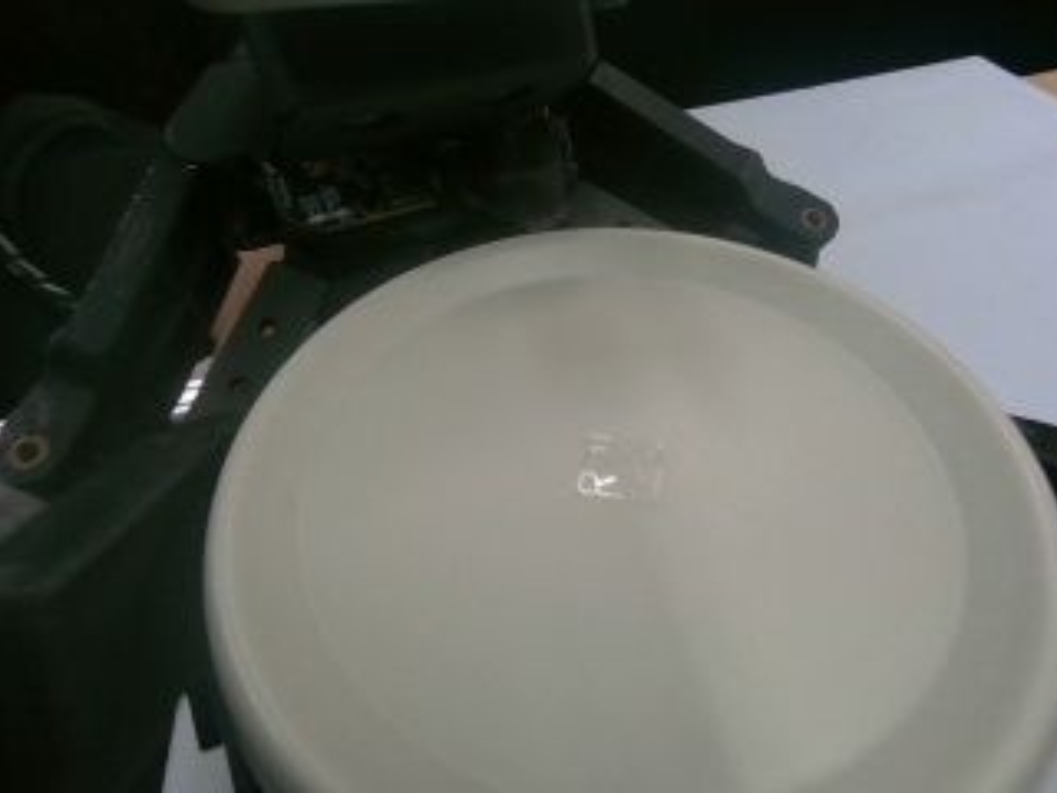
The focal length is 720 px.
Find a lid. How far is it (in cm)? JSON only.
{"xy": [639, 546], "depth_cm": 7.6}
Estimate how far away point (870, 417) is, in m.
0.084
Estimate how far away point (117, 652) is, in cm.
6.5
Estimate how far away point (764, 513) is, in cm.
7.9
